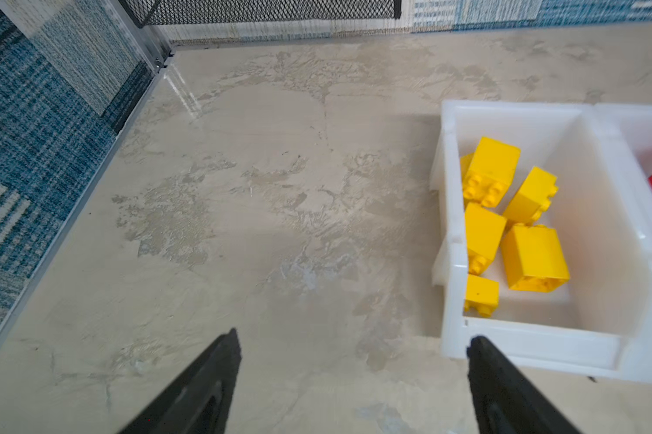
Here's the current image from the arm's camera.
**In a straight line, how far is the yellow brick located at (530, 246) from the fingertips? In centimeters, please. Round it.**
18 centimeters

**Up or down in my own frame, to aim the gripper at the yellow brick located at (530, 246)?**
down

